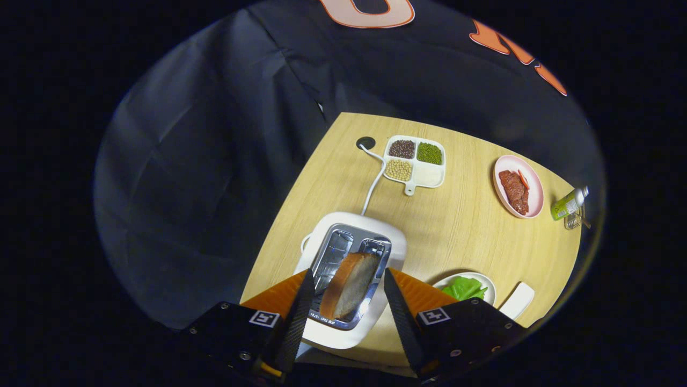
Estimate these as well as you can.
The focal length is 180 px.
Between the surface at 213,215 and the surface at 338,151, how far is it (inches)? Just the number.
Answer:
23.7
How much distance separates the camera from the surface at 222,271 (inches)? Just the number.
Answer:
24.9
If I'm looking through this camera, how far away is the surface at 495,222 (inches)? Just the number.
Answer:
12.2
